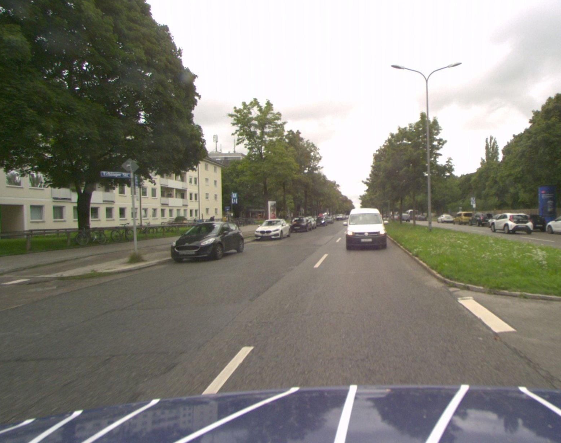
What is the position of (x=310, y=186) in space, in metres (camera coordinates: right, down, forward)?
(4.41, -4.64, 44.03)

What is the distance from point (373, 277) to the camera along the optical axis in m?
8.25

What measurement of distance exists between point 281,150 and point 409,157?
1130cm

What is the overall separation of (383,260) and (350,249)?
2918 mm

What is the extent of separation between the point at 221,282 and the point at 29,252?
11.5 meters

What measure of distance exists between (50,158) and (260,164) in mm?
14857

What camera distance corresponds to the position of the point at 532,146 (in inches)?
811

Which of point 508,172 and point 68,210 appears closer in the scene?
point 508,172

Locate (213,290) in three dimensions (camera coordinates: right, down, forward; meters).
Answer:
(-1.44, 1.62, 8.32)

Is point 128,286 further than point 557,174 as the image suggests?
No

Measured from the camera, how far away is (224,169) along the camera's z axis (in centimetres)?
8140

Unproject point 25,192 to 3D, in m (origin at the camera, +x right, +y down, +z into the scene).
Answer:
(-21.06, -2.48, 34.14)

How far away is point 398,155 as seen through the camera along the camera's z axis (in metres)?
23.2

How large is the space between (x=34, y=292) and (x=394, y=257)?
10.2m

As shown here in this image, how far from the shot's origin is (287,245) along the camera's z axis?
18.6 meters

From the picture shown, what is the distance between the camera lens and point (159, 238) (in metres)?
24.8

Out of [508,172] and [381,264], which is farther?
[508,172]

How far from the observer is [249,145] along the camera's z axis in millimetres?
30815

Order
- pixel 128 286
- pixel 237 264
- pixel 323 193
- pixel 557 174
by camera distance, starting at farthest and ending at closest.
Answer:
pixel 323 193, pixel 557 174, pixel 237 264, pixel 128 286

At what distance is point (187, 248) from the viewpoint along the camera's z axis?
42.0ft

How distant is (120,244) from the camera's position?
833 inches

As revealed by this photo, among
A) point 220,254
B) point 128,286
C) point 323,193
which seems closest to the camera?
point 128,286

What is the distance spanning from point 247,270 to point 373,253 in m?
4.99
